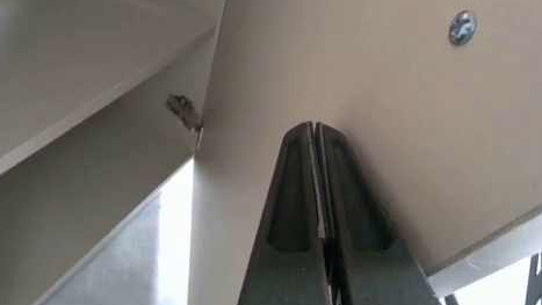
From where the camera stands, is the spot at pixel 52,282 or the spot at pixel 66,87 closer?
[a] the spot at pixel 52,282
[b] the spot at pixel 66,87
[b] the spot at pixel 66,87
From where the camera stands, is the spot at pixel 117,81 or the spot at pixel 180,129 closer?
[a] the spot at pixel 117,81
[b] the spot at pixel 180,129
[a] the spot at pixel 117,81
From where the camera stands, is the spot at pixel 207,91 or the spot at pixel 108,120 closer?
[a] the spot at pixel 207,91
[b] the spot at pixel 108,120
[a] the spot at pixel 207,91
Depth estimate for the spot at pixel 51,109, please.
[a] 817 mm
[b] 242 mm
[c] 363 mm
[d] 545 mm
[c] 363 mm
